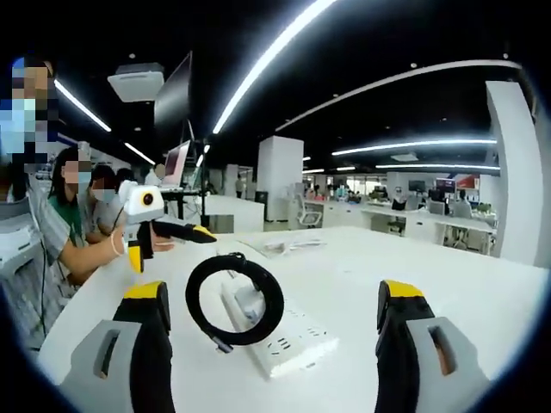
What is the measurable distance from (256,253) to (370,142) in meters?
4.743

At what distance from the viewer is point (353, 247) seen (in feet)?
2.000

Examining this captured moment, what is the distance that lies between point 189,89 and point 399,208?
9.924 ft

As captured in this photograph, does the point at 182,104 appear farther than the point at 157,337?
Yes

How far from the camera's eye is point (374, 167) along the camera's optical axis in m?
4.589

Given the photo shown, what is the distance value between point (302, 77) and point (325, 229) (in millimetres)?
2632

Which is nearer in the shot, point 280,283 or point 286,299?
point 286,299

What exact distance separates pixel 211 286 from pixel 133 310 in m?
0.284

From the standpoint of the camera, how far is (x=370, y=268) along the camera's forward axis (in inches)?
16.41

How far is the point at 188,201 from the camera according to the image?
1931mm

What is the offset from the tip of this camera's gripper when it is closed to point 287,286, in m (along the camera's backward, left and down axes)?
(-0.216, -0.015, 0.105)

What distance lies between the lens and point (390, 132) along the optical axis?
138.42 inches

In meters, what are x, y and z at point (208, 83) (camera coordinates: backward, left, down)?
(-2.470, 1.123, -2.136)

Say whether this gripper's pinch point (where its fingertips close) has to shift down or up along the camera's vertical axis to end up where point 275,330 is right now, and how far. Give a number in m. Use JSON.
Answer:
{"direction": "down", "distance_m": 0.088}

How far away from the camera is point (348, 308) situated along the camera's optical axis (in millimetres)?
255

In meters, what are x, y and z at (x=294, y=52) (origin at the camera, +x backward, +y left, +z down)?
(-1.808, -0.273, -2.091)

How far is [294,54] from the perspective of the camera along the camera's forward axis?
1.842 m

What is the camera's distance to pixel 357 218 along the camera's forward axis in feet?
8.253

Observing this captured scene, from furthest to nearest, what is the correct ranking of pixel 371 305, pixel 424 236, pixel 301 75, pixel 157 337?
pixel 301 75
pixel 424 236
pixel 371 305
pixel 157 337

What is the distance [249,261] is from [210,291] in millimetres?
200

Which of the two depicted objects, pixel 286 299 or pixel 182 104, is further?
pixel 182 104

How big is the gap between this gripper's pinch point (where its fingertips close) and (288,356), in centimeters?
9.6

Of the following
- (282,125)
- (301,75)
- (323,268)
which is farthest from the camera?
(282,125)

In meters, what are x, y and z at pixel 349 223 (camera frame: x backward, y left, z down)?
(-2.602, -1.157, 0.253)

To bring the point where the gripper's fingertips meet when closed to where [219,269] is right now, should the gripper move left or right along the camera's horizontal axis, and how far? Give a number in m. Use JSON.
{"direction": "left", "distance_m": 0.062}

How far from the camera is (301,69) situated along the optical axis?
2159 mm

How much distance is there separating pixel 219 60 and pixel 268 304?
2.915m
